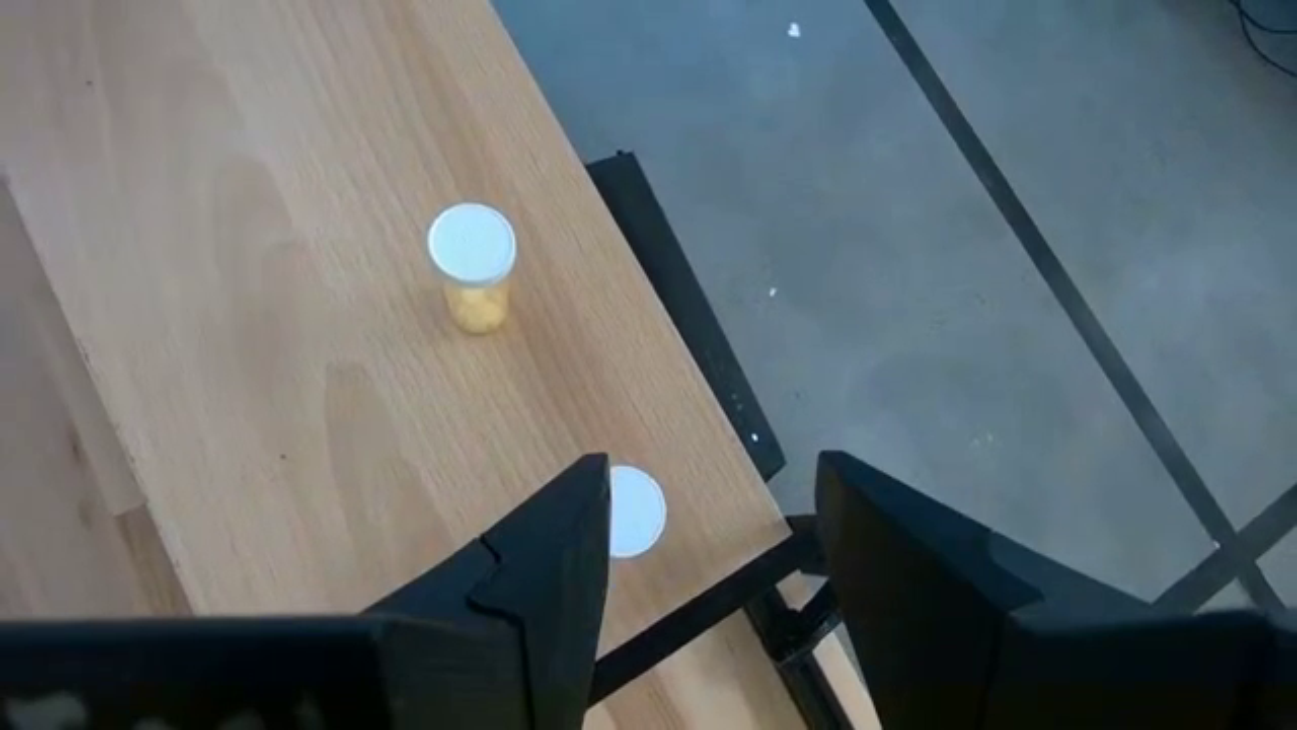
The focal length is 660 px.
**Question:** Looking at the white cap at (471,232), how wide is it?
**Answer:** 2.6 cm

